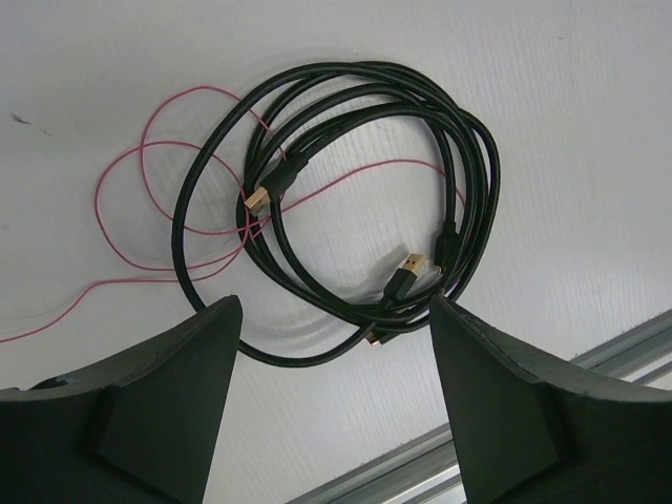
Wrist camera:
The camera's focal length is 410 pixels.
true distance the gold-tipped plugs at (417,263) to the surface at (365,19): 135 mm
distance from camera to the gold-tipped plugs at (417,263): 242 mm
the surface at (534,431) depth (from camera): 72 mm
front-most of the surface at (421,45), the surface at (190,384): the surface at (190,384)
